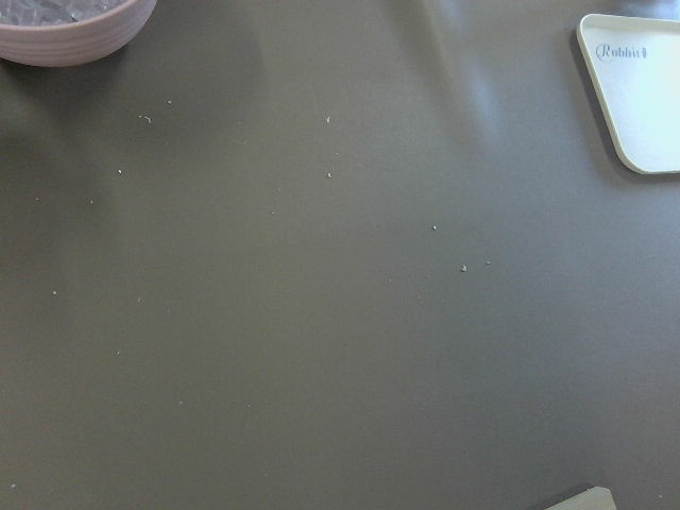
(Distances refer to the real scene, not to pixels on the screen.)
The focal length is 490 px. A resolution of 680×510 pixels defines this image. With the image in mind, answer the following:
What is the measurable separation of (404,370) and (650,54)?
1.809 ft

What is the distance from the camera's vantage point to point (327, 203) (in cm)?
45.5

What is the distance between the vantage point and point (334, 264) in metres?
0.44

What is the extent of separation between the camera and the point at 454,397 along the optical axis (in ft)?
1.43

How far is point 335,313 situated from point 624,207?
0.36 metres

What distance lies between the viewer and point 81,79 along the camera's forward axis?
0.42 meters

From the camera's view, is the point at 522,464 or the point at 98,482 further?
the point at 522,464

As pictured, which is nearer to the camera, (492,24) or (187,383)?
(187,383)

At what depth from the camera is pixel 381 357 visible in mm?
427

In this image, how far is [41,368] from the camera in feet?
1.16

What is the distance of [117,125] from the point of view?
0.42 m

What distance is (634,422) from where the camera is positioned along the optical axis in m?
0.48

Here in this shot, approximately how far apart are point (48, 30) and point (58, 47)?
0.02m

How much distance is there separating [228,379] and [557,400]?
0.30 meters

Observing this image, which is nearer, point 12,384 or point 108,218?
point 12,384

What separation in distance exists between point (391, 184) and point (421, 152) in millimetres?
52

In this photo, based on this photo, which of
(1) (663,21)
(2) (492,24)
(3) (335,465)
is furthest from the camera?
(1) (663,21)

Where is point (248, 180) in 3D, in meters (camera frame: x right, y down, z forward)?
(-0.082, -0.069, 0.440)

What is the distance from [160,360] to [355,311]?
0.16 m

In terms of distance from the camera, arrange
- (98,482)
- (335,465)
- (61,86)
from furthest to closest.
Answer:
(61,86)
(335,465)
(98,482)

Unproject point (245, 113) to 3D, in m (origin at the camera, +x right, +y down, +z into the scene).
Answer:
(-0.088, -0.134, 0.459)

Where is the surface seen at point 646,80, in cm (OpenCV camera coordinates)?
(39.1, -22.7, 62.8)

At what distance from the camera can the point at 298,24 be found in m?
0.51
